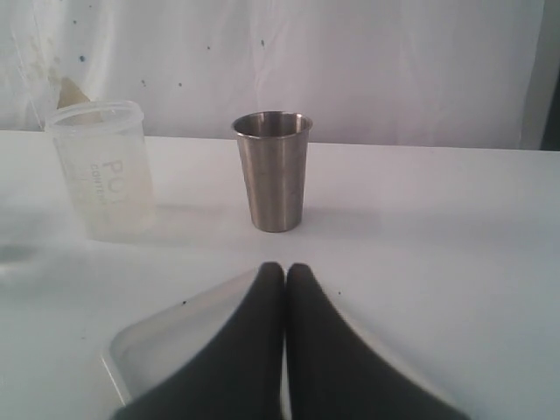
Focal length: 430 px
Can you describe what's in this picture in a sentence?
A dark gripper reaches over a shallow tray on a white table, with a shiny metal cup and a cloudy plastic container standing behind it.

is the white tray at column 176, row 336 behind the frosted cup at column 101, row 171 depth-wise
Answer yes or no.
No.

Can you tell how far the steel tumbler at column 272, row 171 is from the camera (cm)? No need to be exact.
About 45cm from the camera.

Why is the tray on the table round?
It isn't round; it has straight sides.

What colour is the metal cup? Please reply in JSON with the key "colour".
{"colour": "silver"}

